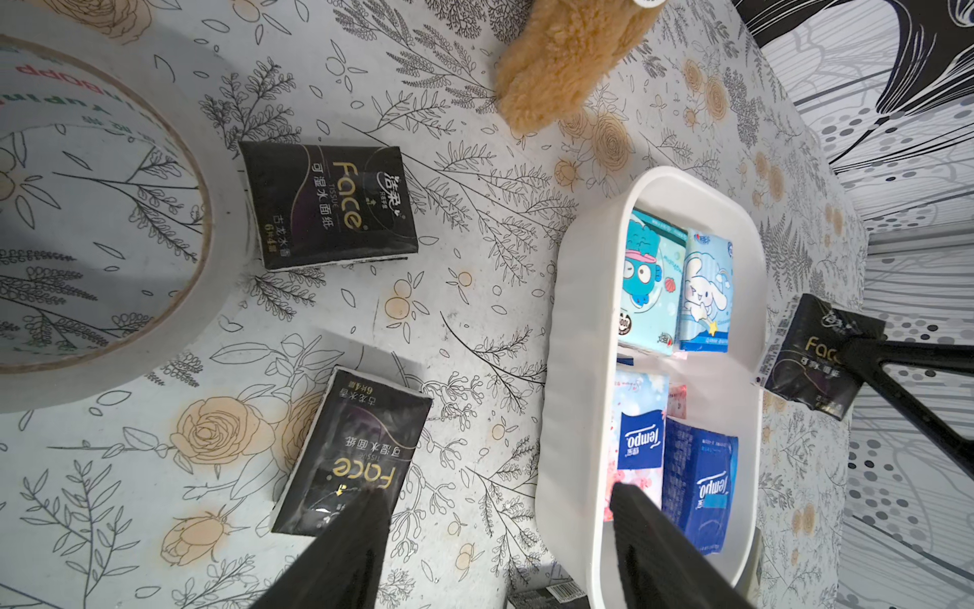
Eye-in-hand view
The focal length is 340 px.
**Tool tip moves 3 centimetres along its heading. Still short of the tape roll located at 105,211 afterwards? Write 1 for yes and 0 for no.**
1

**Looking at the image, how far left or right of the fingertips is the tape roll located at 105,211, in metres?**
Left by 0.144 metres

